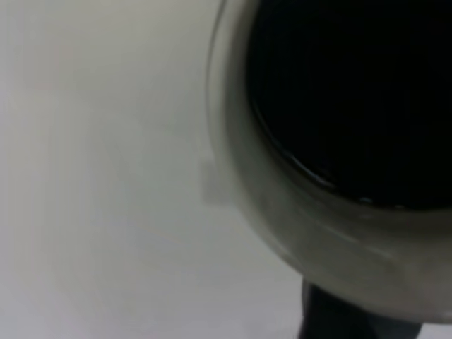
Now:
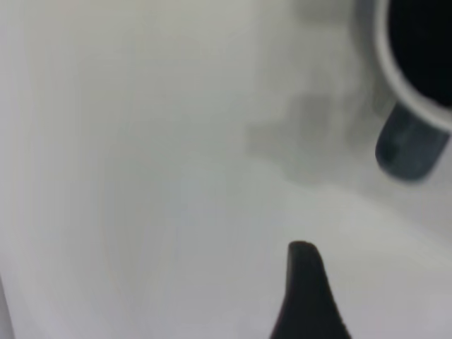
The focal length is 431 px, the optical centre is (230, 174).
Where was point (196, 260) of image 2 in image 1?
[153, 135]
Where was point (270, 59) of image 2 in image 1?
out of view
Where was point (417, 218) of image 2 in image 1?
out of view
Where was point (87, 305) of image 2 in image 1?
[21, 256]
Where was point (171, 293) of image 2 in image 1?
[133, 204]
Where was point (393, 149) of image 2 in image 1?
moved
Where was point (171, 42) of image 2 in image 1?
out of view
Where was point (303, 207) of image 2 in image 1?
out of view
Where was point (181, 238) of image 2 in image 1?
[116, 99]
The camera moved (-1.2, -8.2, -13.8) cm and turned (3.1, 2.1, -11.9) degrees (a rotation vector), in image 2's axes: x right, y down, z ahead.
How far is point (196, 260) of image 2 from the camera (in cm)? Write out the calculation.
Same point in image 1: (153, 135)
Lens distortion: small
Without the rotation = (153, 135) rotated by (-3.1, -2.1, 11.9) degrees = (144, 141)
Disparity in y = 141 - 260 = -119 px
Pixels from centre = 141 - 174 = -33 px
Depth = (focal length × move down - pixels from centre × move ahead) / disparity = (431 × (-8.2) - (-33) × (-13.8)) / (-119) = (-3534.2 - 455.4) / (-119) = -3989.6 / (-119) = 33.5 cm
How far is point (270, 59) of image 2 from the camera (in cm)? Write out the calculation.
Same point in image 1: out of view, so can't triangulate
Depth by eye ≈ 25.5 cm
